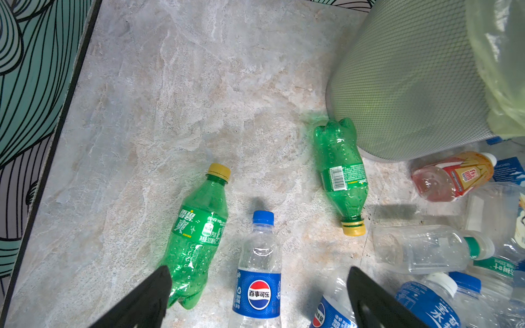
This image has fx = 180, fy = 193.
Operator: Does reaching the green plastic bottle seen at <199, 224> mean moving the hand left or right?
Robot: For the green plastic bottle seen at <199, 224>, it's left.
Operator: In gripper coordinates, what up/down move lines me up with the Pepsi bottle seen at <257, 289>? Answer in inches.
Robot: The up/down move of the end effector in its own frame that lines it up with the Pepsi bottle seen at <257, 289> is 4.8in down.
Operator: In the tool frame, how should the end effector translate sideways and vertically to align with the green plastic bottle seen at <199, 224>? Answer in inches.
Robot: Aligning the claw with the green plastic bottle seen at <199, 224> in the gripper's frame takes 2.6in left and 2.4in down.
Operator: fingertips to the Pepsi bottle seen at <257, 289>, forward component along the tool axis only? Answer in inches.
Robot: 2.7in forward.
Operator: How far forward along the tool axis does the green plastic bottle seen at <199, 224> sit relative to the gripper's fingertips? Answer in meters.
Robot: The green plastic bottle seen at <199, 224>: 0.103m.
